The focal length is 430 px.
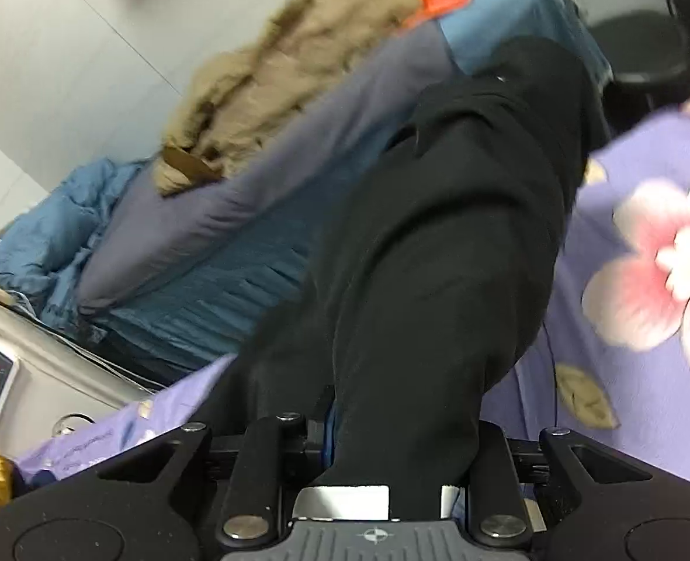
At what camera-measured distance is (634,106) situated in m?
0.673

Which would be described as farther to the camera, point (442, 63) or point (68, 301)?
point (68, 301)

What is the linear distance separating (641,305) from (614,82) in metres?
0.687

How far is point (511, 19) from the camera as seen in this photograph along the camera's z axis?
0.524 meters

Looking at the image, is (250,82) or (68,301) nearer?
(250,82)

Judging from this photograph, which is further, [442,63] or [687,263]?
[442,63]

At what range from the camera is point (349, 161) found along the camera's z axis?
0.690 m

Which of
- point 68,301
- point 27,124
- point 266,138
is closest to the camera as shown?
point 266,138

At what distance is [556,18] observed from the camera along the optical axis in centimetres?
55.5

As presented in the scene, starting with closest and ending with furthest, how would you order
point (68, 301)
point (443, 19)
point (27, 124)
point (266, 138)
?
point (443, 19) < point (266, 138) < point (68, 301) < point (27, 124)

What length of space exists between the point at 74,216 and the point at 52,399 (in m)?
0.782

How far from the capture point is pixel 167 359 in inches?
50.57

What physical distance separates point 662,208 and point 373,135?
0.477 metres

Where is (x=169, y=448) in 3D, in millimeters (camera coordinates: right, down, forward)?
(-36, 34, 79)

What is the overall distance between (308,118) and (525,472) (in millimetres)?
675

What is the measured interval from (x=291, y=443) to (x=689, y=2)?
1.176 m

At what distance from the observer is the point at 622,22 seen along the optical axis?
2.368 feet

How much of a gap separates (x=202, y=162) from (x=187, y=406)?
58.9 centimetres

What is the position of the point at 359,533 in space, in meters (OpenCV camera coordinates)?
(0.002, 0.036, 0.054)

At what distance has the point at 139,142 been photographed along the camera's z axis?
5.153 ft

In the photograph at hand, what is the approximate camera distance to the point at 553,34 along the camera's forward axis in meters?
0.562

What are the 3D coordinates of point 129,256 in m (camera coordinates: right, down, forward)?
(-0.564, -0.065, 1.044)

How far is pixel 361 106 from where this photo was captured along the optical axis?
61.5cm
